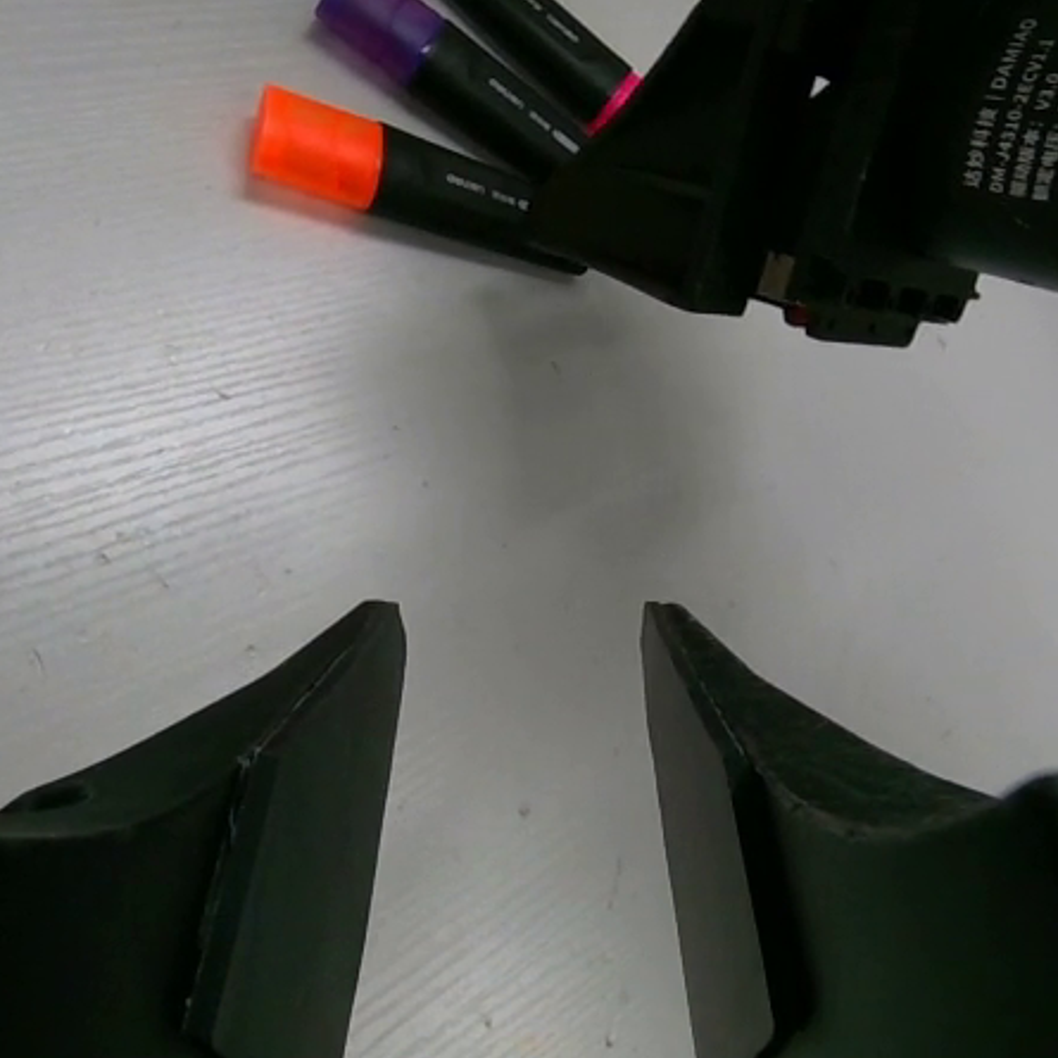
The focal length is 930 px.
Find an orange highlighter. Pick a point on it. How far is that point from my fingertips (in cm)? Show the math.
Where the fingertips would meet: at (519, 619), depth ≈ 14.9 cm
Orange highlighter: at (329, 153), depth ≈ 24.8 cm
Forward = object depth − fingertip depth = 24.8 − 14.9 = 9.9 cm
Right of the fingertips ≈ -5.5 cm
Down from the fingertips ≈ -11.4 cm
Straight-line distance = √(forward² + right² + down²) = √(9.9² + (-5.5)² + (-11.4)²) = 16.1 cm
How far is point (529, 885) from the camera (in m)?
0.240
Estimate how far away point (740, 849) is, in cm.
7.4
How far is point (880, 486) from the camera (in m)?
0.348
